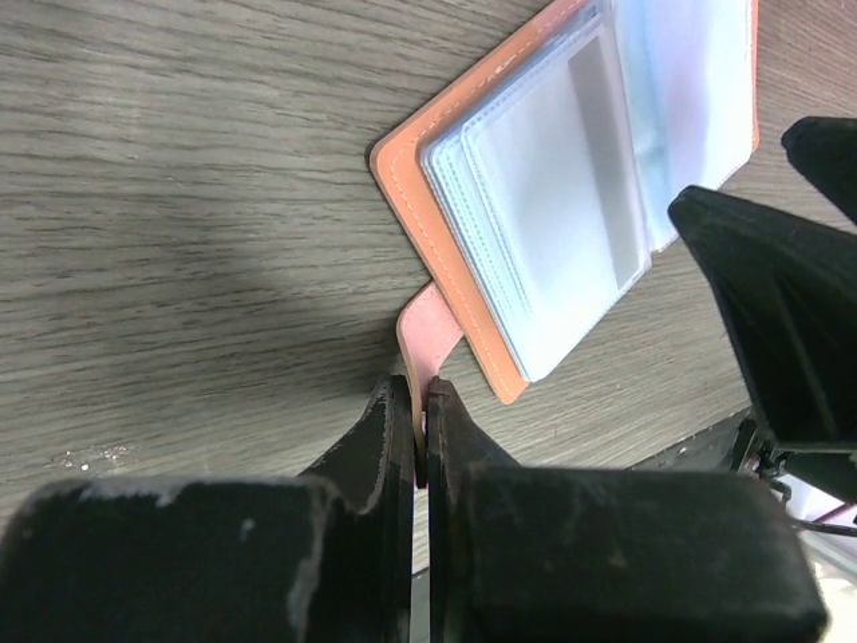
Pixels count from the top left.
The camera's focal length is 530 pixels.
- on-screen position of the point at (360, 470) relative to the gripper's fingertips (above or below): below
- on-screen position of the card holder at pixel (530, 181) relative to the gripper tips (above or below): above
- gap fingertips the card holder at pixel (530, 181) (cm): 6.5
